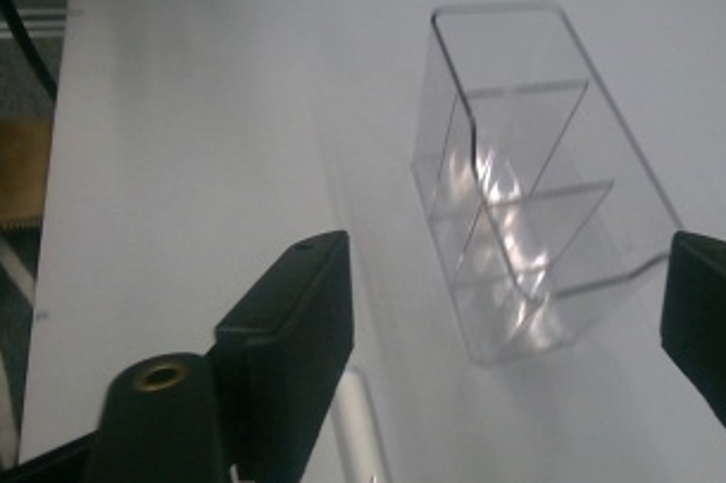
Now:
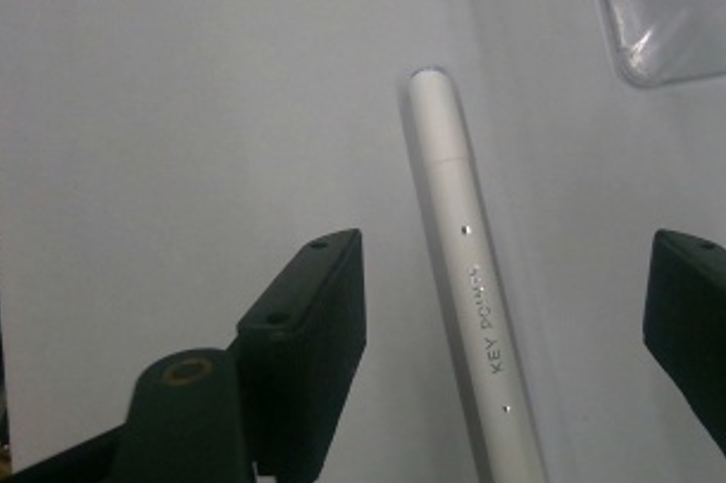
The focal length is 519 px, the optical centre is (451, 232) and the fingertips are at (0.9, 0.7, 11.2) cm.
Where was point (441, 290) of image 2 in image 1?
out of view
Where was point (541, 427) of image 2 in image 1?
out of view
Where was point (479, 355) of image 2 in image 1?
out of view
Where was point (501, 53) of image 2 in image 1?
[393, 351]
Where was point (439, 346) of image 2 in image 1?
out of view
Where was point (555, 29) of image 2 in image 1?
[426, 332]
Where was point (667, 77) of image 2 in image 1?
[500, 358]
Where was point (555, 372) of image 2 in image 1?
out of view
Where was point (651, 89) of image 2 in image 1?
[491, 366]
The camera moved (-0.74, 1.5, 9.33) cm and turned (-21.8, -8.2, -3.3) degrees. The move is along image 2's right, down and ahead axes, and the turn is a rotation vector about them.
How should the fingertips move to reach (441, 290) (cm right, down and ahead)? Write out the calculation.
Match in image 1: out of view, so can't triangulate
Estimated depth ≈ 15.0 cm
Right of the camera = (x - centre x) * depth / focal length = (441 - 451) * 15.0 / 519 = -0.3 cm
Down from the camera = (y - centre y) * depth / focal length = (290 - 232) * 15.0 / 519 = 1.7 cm
From the fingertips = (right, down, depth) - fingertips = (-0.3, 1.7, 15.0) - (0.9, 0.7, 11.2) = (-1.2, 1.0, 3.8) cm
If I closed now, would that point be between the fingertips? no
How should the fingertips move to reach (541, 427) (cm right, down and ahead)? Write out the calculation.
Match in image 1: out of view, so can't triangulate
Estimated depth ≈ 14.7 cm
Right of the camera = (x - centre x) * depth / focal length = (541 - 451) * 14.7 / 519 = 2.5 cm
Down from the camera = (y - centre y) * depth / focal length = (427 - 232) * 14.7 / 519 = 5.5 cm
From the fingertips = (right, down, depth) - fingertips = (2.5, 5.5, 14.7) - (0.9, 0.7, 11.2) = (1.6, 4.8, 3.5) cm
If I closed now, would that point be between the fingertips? no
